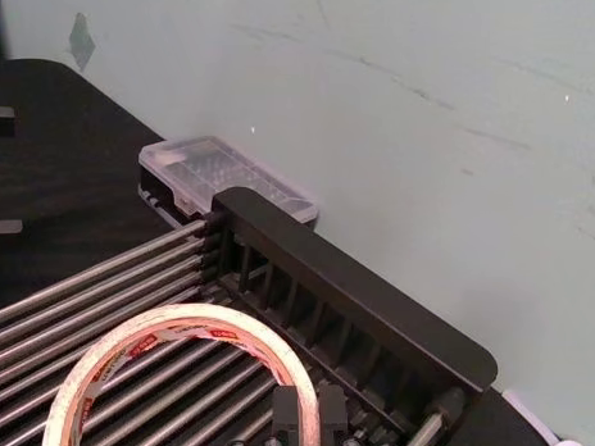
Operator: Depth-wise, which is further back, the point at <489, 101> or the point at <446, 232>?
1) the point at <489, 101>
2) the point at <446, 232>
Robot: 2
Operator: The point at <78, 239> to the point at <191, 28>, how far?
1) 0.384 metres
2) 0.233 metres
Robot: 2
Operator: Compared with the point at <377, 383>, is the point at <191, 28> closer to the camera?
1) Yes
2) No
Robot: 2
